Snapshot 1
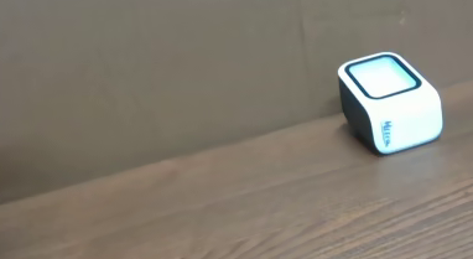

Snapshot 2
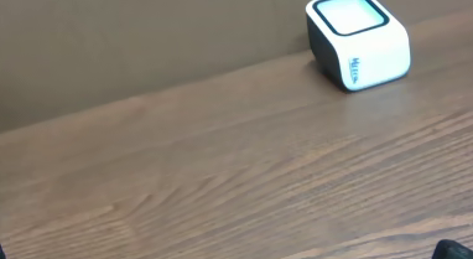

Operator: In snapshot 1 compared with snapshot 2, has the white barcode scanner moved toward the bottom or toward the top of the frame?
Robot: Toward the bottom
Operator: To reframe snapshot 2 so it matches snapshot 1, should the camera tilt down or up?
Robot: Up
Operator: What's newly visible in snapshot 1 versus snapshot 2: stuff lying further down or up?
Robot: Up
